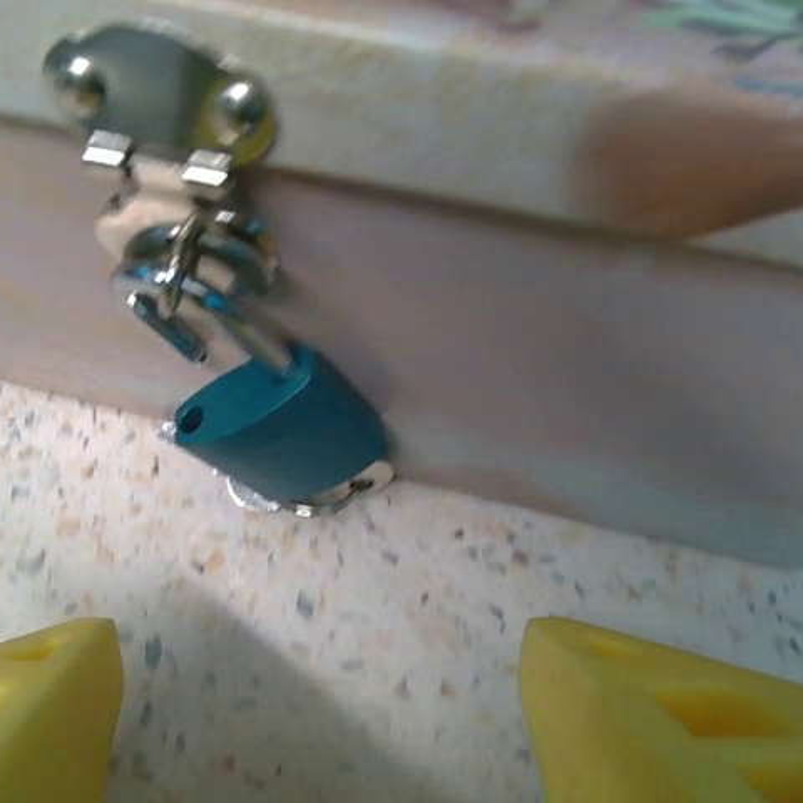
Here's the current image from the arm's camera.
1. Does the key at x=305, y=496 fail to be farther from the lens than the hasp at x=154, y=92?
no
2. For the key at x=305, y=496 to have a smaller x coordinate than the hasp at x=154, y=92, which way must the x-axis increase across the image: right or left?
left
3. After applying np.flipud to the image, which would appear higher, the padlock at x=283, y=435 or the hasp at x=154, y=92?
the padlock
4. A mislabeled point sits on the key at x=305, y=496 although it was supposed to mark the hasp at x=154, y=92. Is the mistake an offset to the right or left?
right
